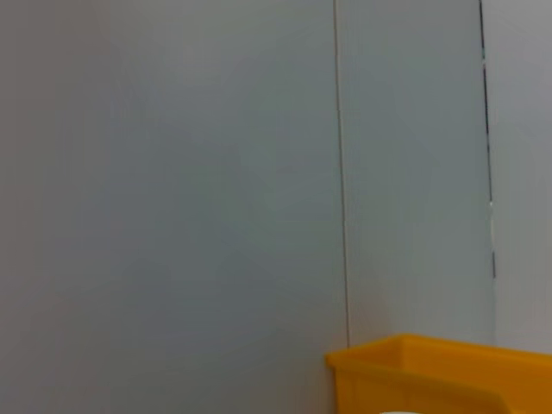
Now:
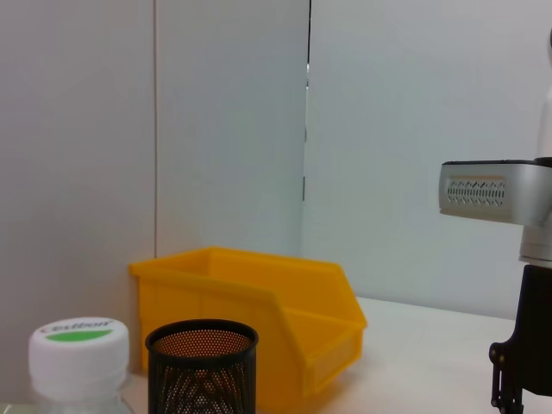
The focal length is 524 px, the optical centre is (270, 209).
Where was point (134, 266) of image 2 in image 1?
[330, 356]
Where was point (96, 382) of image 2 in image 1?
out of view
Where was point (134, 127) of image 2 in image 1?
[324, 214]
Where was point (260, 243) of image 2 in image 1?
[452, 327]
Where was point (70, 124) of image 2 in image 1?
[270, 218]
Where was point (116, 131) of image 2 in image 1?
[309, 220]
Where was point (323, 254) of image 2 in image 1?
[524, 338]
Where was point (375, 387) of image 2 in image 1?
out of view
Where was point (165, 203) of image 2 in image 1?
[355, 289]
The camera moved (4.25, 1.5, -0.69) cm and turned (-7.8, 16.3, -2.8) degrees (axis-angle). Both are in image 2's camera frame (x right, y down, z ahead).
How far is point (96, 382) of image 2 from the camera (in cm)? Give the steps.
Same point in image 1: out of view, so can't triangulate
Estimated depth ≈ 17.0 cm
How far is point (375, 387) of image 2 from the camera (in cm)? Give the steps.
Same point in image 1: out of view, so can't triangulate
Estimated depth ≈ 55.0 cm
